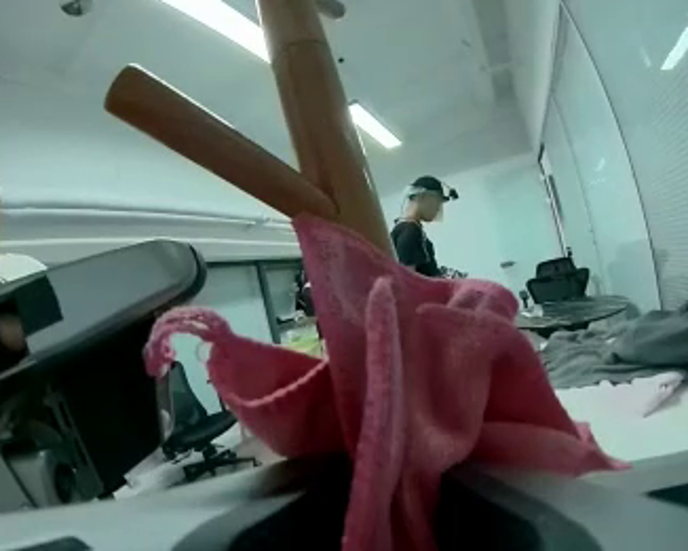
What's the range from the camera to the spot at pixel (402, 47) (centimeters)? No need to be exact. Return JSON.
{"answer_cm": 252}
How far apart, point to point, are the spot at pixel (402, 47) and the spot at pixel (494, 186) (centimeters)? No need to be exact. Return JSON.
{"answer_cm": 201}
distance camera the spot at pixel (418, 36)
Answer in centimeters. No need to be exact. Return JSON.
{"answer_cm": 241}
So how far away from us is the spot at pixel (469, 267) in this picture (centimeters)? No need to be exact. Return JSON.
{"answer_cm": 380}
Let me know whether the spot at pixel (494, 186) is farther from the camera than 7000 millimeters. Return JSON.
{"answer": false}
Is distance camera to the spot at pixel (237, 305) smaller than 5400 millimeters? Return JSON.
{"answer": true}
